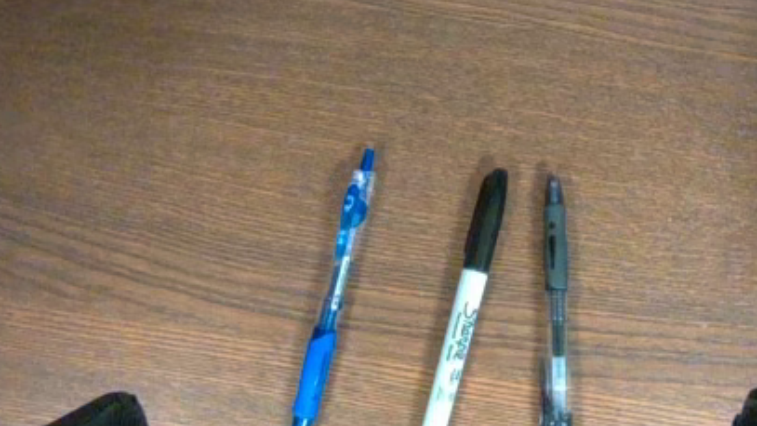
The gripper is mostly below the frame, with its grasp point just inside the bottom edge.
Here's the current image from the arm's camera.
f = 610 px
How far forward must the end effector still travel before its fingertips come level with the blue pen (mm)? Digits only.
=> 150
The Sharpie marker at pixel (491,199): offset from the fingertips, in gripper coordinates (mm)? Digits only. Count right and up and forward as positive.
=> [20, -50, 190]
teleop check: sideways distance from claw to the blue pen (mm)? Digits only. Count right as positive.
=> -58
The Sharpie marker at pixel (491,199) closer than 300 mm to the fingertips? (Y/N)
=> Y
